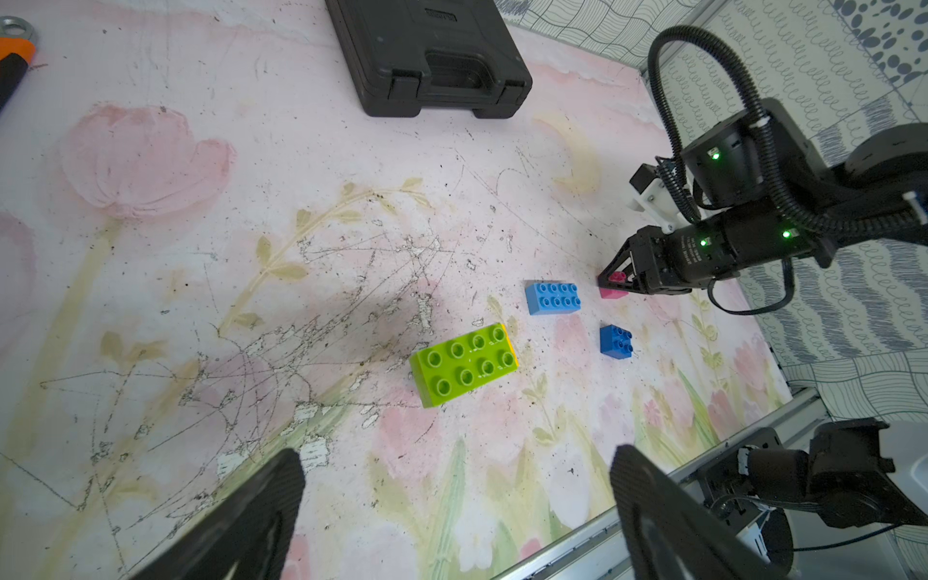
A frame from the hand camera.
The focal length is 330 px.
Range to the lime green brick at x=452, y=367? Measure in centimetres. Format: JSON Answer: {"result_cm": 20}
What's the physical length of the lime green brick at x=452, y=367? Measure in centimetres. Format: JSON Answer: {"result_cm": 7}
